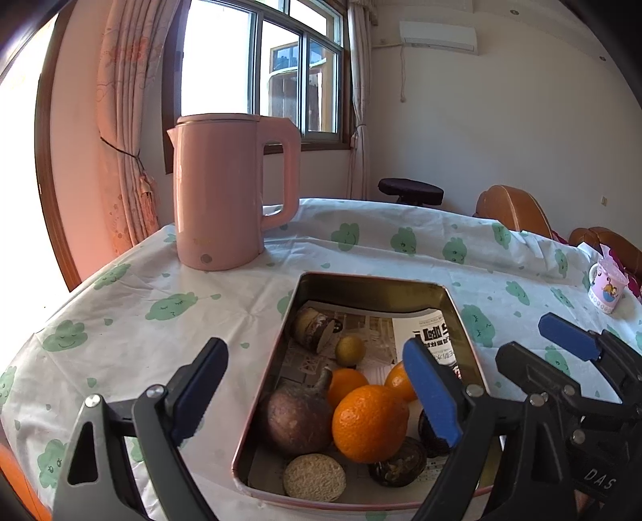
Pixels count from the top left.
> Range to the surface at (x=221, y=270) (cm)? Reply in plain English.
The surface at (x=221, y=270) lies at roughly 32.6 cm from the camera.
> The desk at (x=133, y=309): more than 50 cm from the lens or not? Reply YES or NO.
NO.
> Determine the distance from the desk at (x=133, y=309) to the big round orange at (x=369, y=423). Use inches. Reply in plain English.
The distance of the desk at (x=133, y=309) from the big round orange at (x=369, y=423) is about 11.0 in.
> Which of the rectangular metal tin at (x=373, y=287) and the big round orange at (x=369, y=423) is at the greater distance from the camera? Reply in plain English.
In terms of distance to the camera, between the rectangular metal tin at (x=373, y=287) and the big round orange at (x=369, y=423) the larger belongs to the rectangular metal tin.
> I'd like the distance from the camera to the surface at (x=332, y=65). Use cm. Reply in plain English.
From the viewpoint of this photo, the surface at (x=332, y=65) is 164.1 cm away.
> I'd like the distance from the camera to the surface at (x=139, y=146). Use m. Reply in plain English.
The surface at (x=139, y=146) has a depth from the camera of 0.592 m.
